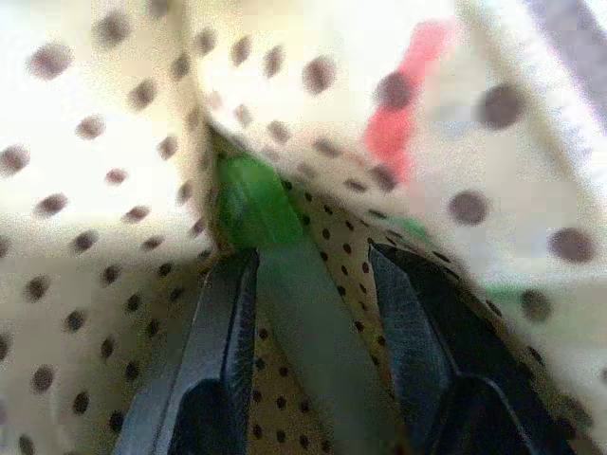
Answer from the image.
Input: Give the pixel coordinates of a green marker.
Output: (254,204)
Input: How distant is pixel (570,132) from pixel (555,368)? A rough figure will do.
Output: 39 mm
